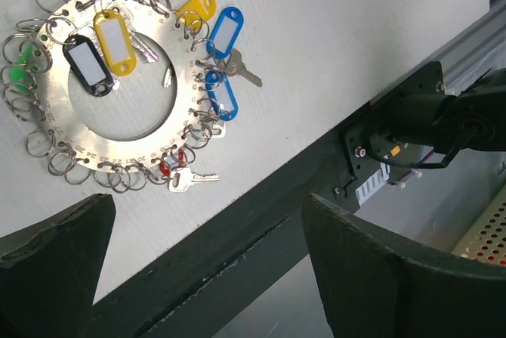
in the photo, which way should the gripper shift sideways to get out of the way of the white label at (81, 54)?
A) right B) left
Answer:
A) right
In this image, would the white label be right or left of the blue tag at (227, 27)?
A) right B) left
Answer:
B) left
